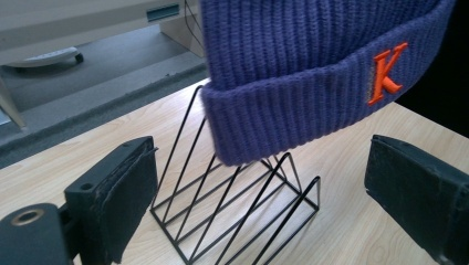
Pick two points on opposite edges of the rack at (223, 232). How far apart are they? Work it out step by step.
True size ≈ 22.8 cm
Edges: (169, 156), (286, 244)
Size in the image = √((286 - 169)² + (244 - 156)²) = 146 px
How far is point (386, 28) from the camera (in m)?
0.142
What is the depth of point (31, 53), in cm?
107.6
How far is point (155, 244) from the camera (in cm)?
31.2
